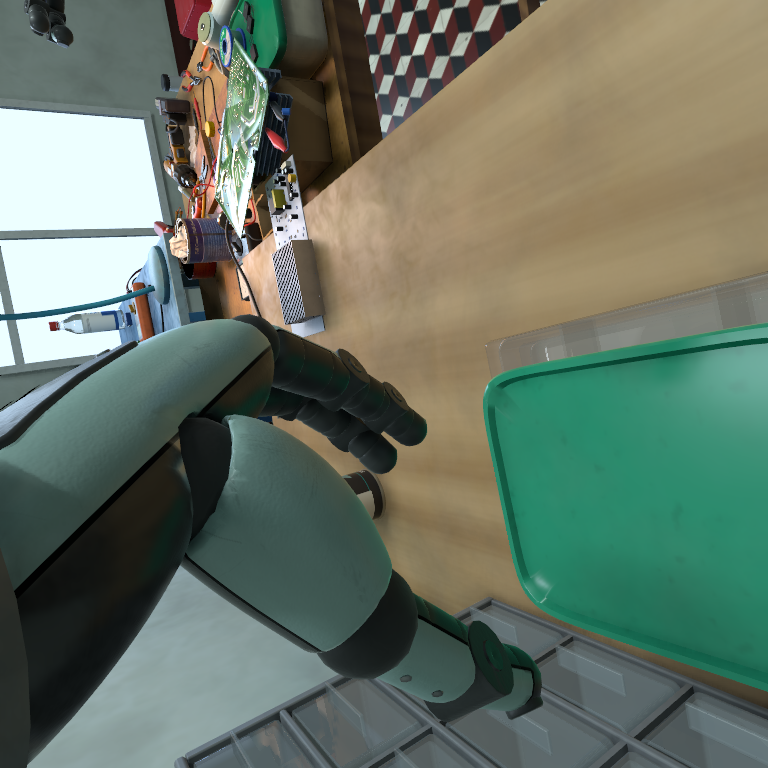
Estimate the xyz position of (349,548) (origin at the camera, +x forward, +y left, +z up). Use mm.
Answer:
(82, 5, -25)

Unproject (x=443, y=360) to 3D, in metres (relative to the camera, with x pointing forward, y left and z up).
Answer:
(0.528, -0.058, 0.023)

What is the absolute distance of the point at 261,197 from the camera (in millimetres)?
962

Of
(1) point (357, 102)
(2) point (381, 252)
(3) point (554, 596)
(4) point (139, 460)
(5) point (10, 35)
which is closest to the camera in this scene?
(4) point (139, 460)

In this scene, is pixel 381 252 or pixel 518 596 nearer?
pixel 518 596

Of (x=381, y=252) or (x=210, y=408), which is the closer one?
(x=210, y=408)

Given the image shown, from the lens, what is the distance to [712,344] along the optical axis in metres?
0.180

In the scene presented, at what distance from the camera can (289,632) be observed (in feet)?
0.270

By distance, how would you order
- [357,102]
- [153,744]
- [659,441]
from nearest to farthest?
[659,441], [153,744], [357,102]

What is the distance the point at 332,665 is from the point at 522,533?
20.6 cm

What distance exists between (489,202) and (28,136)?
325.4 centimetres

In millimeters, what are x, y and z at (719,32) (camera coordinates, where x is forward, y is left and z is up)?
(286, -177, 186)

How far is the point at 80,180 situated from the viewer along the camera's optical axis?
2.918 metres

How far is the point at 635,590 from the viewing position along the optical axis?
225 mm

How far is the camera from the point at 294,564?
7.7 cm

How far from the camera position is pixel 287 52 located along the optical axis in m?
0.753

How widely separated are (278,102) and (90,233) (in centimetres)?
264.4

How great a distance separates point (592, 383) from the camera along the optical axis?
225 millimetres

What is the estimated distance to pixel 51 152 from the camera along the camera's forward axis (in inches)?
112.36

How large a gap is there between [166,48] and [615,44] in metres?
3.664

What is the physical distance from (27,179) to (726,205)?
11.002 feet

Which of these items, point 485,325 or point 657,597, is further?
point 485,325

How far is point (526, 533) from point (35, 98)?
3.556m
